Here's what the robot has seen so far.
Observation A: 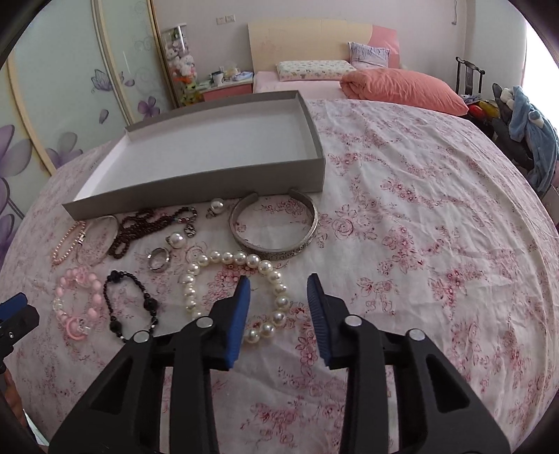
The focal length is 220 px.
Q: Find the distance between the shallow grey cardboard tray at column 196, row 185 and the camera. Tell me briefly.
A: 16.9 cm from the camera.
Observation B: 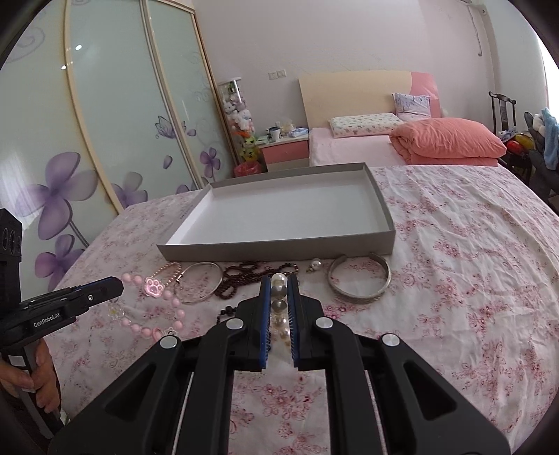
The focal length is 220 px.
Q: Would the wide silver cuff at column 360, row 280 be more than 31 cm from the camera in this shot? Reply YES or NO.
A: NO.
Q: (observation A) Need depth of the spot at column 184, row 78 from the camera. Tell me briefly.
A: Looks like 152.4 cm.
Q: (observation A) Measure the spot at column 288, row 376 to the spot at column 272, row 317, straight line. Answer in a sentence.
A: The distance is about 3.8 cm.
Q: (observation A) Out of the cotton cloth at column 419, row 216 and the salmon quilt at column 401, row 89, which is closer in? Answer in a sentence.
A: The cotton cloth is the nearer one.
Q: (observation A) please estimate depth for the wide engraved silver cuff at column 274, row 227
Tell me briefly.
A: Estimated at 16.5 cm.
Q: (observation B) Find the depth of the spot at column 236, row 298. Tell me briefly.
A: 22.7 cm or so.
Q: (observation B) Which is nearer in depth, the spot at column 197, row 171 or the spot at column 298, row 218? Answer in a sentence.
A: The spot at column 298, row 218 is closer to the camera.
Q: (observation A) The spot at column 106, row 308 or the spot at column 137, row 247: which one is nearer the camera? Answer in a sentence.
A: That would be the spot at column 106, row 308.
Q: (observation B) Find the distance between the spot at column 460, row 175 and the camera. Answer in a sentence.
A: I'd estimate 31.8 cm.
